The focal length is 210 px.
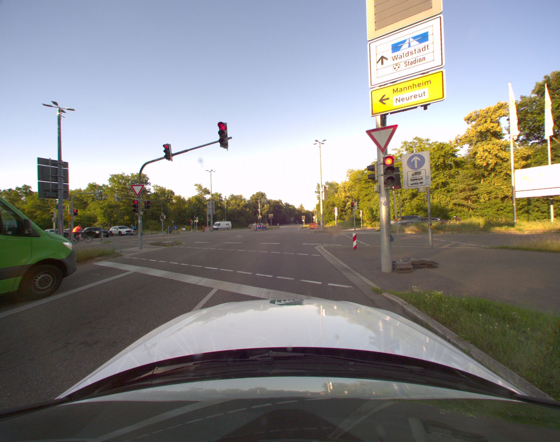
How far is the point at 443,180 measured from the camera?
39842mm

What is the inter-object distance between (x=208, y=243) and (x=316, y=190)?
67967 millimetres

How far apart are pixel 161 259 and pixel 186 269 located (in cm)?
317

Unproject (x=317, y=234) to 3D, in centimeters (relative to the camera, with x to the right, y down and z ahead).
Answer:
(327, 141, 2017)

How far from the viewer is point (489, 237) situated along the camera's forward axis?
12.7 metres

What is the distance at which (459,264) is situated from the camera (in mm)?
6163

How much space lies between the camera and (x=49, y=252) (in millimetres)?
4515

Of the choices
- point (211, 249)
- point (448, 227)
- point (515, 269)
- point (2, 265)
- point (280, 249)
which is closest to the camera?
point (2, 265)

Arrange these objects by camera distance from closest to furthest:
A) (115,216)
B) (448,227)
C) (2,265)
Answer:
(2,265)
(448,227)
(115,216)

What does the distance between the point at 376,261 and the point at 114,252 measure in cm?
1205

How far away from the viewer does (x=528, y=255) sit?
694cm

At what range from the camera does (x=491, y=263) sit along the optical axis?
6.10m

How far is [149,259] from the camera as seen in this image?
902 centimetres

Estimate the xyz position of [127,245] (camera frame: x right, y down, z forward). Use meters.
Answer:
(-12.82, 2.04, 17.13)

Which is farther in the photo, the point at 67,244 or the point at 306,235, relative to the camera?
the point at 306,235

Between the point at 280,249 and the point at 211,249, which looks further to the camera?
the point at 211,249

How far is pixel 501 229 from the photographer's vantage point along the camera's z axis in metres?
15.0

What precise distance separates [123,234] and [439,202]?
52.5 m

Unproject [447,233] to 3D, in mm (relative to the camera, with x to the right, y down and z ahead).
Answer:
(12487, 1043, 16015)

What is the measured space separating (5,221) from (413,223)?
23.9m

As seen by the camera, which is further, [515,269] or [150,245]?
[150,245]

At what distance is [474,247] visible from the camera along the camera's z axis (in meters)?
9.78

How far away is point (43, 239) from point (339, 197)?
65.4 meters
